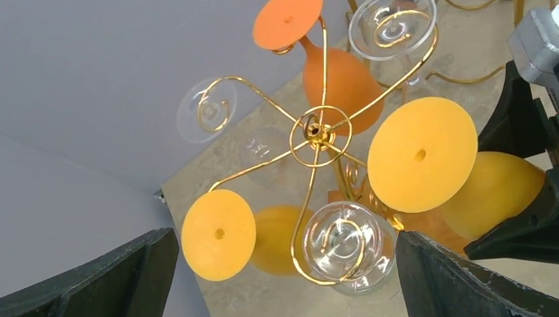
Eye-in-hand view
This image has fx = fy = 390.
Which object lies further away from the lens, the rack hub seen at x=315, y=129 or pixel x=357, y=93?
pixel x=357, y=93
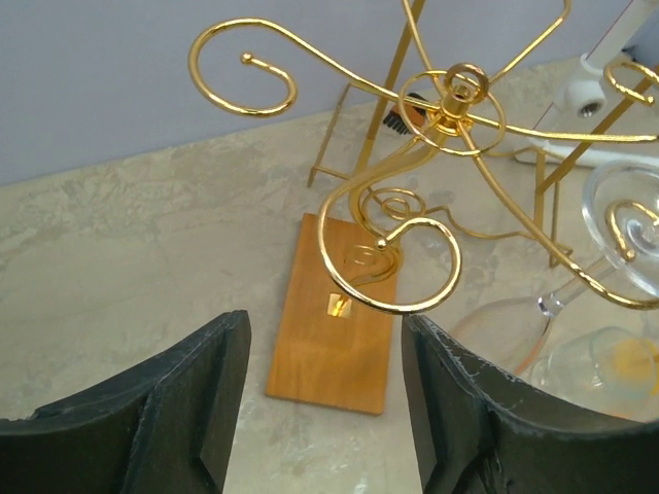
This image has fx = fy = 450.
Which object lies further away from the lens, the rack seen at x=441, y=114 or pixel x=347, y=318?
pixel x=347, y=318
